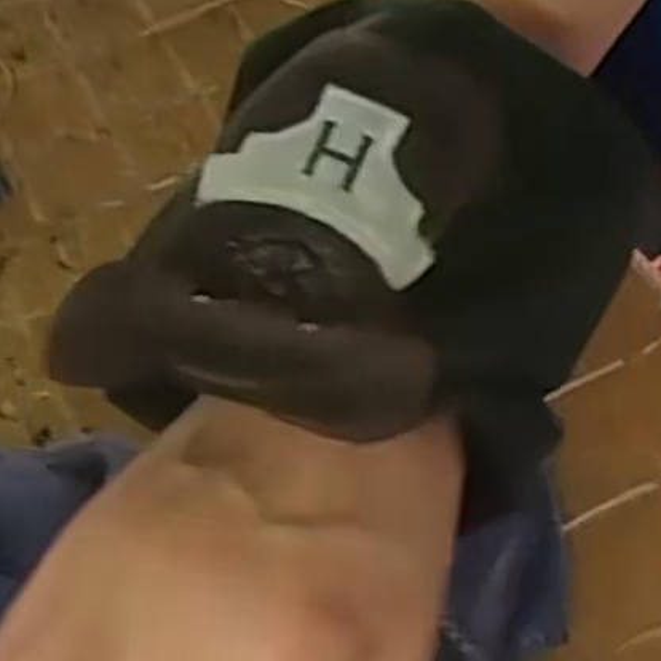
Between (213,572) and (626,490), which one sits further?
(626,490)

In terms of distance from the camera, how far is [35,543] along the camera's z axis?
27.5cm

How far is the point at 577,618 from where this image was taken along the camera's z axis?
348 mm

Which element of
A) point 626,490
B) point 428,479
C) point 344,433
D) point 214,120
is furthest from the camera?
point 214,120

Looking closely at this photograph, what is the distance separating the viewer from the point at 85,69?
0.46 meters

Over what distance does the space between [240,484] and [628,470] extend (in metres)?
0.19

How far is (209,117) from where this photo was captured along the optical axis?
45.1cm

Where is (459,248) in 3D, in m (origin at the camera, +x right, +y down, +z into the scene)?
(0.027, -0.018, 0.244)

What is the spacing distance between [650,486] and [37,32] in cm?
30.3

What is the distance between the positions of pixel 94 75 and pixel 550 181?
0.27 metres

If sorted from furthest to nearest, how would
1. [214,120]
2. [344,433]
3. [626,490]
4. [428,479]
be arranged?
[214,120] > [626,490] > [428,479] > [344,433]

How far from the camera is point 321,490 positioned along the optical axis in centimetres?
21.6

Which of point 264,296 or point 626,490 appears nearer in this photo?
point 264,296

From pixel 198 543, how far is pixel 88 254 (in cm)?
22.6

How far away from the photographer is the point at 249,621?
20.3 cm

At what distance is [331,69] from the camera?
251 millimetres

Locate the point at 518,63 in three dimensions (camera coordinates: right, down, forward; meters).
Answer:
(0.041, -0.059, 0.253)

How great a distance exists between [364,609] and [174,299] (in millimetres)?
70

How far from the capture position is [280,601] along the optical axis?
203 mm

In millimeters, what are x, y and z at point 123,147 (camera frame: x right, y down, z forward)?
(-80, -70, 438)

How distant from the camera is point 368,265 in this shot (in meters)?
0.24

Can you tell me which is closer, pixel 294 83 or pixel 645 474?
pixel 294 83

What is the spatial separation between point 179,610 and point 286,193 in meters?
0.09
